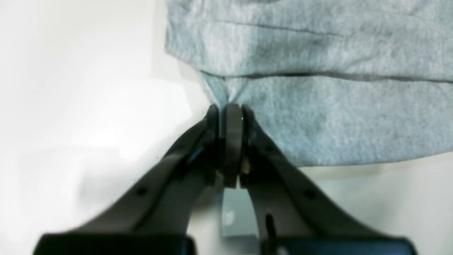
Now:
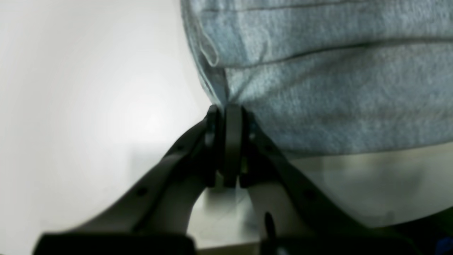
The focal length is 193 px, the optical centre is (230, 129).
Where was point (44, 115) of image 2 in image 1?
out of view
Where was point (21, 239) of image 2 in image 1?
out of view
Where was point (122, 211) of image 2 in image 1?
on the gripper
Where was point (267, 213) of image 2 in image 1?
on the gripper
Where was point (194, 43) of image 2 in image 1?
out of view
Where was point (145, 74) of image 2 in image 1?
out of view
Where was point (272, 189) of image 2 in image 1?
on the gripper
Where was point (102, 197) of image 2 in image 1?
out of view
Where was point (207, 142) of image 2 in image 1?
on the gripper
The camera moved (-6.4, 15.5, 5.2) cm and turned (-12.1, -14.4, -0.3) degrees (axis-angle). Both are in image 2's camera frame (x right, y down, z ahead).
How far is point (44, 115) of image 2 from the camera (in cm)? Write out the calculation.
In image 1: out of view, so can't triangulate
Estimated depth ≈ 12.7 cm
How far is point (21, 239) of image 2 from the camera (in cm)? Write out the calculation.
In image 1: out of view, so can't triangulate
Estimated depth ≈ 15.7 cm
